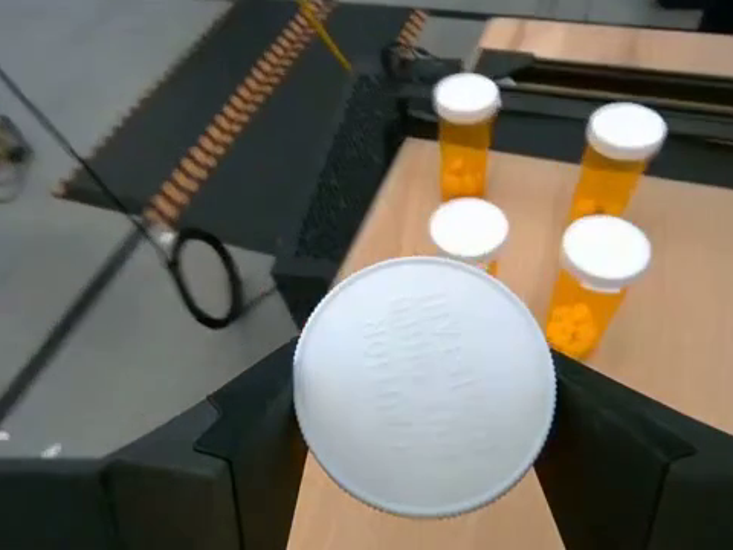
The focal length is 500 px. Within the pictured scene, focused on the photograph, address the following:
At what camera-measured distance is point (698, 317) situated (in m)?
0.199

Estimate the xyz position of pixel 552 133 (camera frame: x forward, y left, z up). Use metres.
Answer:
(0.473, -0.178, 0.135)

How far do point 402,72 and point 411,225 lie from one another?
0.882m

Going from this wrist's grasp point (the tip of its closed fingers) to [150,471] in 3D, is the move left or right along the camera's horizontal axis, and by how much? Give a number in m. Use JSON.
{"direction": "left", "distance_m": 0.030}

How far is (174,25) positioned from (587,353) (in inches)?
110.97

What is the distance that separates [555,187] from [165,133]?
2006mm

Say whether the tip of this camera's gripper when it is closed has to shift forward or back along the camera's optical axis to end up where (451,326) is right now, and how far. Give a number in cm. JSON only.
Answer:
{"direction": "back", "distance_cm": 3.3}

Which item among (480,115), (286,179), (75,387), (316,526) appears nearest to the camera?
(316,526)

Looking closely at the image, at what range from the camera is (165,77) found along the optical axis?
220.6 cm

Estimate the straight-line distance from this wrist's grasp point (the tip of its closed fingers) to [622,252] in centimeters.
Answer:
8.6

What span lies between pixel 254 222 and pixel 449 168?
145.8 centimetres

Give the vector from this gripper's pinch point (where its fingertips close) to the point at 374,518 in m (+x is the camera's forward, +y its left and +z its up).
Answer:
(0.063, 0.007, -0.065)

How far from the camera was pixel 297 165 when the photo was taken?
1764 millimetres

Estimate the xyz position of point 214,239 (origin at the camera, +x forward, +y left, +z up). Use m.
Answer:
(1.400, 0.430, 0.101)

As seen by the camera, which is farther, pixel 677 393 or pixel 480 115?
pixel 480 115

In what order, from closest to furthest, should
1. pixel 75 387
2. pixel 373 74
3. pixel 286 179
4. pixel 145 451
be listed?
pixel 145 451
pixel 373 74
pixel 75 387
pixel 286 179

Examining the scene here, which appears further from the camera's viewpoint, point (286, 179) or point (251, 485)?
point (286, 179)

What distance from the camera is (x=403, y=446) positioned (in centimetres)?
7.0

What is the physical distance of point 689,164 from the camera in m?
0.434

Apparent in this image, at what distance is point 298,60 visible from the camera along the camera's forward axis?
2.150m

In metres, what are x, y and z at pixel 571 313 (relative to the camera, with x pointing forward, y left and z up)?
(0.177, -0.074, -0.014)

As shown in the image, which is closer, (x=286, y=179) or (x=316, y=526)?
(x=316, y=526)

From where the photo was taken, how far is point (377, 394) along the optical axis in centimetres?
7.4

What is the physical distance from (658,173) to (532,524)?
0.378 metres

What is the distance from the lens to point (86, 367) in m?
1.405

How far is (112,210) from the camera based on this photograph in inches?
69.80

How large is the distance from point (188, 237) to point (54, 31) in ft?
6.897
